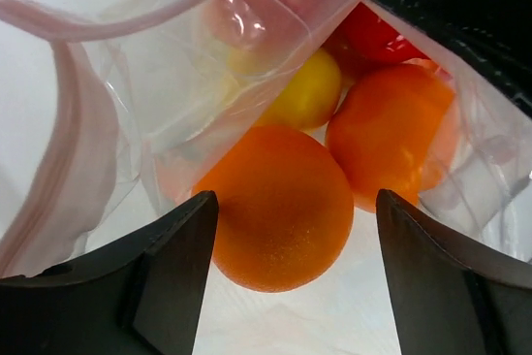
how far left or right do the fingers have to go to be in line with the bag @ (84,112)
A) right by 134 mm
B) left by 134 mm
B
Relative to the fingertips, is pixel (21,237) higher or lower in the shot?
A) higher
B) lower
B
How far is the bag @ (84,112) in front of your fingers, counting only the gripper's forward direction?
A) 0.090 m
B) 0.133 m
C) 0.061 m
A
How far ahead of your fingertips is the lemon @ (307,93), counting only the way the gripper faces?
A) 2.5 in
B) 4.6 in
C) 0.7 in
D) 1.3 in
A
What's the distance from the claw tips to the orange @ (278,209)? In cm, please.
1.3 cm
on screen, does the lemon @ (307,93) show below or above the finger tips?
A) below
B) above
B
